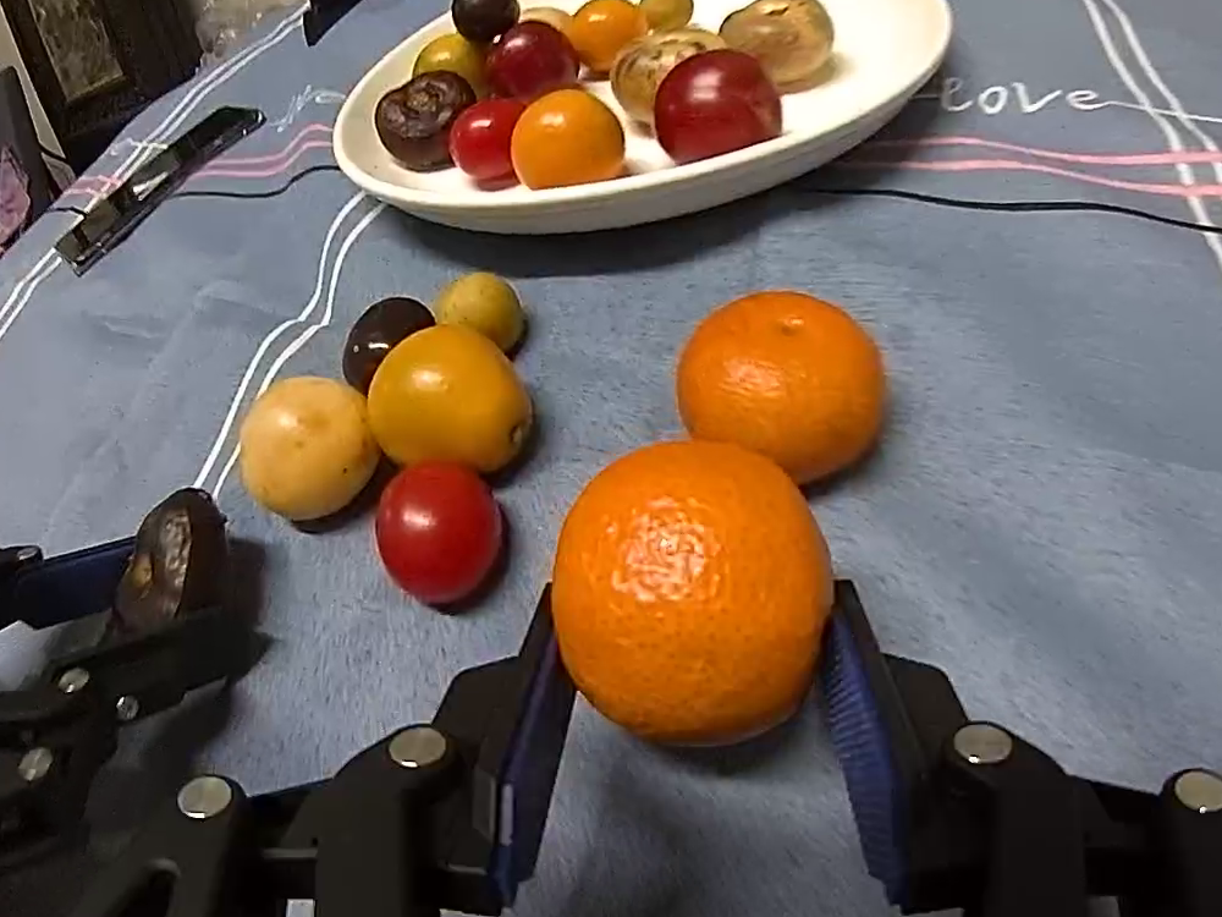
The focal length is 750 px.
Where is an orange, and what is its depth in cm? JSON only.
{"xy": [689, 577], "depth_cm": 9.7}
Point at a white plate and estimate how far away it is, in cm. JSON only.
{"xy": [893, 20], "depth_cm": 27.2}
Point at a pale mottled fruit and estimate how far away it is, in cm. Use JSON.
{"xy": [309, 456], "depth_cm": 16.3}
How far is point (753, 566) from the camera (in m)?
0.10
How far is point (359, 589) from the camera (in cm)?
16.5
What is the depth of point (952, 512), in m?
0.15
